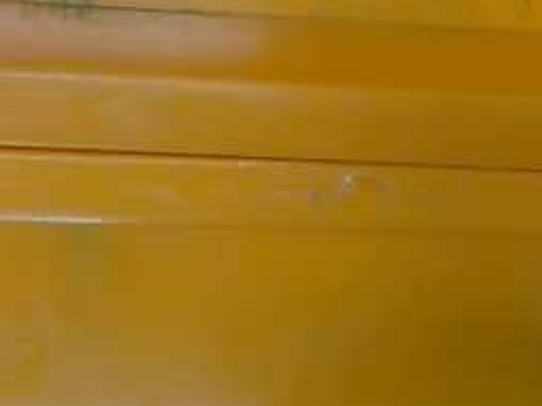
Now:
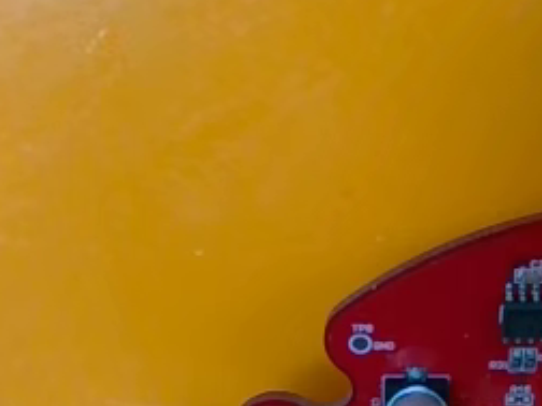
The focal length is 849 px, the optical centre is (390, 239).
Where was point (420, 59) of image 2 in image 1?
out of view
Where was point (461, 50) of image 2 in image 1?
out of view
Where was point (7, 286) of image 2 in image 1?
out of view
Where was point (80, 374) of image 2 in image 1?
out of view
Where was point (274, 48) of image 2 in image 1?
out of view
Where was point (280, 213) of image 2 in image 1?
out of view
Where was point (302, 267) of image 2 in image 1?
out of view
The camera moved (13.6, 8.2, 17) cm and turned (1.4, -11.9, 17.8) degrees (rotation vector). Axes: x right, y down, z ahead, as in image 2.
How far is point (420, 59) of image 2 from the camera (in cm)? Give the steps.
In image 1: out of view, so can't triangulate
Depth by eye ~ 9.0 cm
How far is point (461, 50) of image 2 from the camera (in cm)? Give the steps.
In image 1: out of view, so can't triangulate
Depth by eye ~ 8.9 cm
